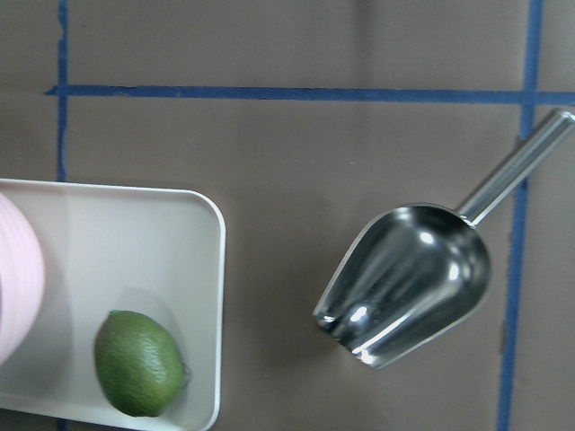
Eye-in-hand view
In the real scene, pixel [411, 390] and pixel [218, 311] are separated by 7 in, point to point.
In the real scene, pixel [284, 86] and pixel [190, 171] are separated by 4 in, point to point.
In the real scene, pixel [441, 154] and pixel [335, 201] are separated by 4 in, point to point.
Relative to the camera, pixel [284, 86] sits at a depth of 14 in.
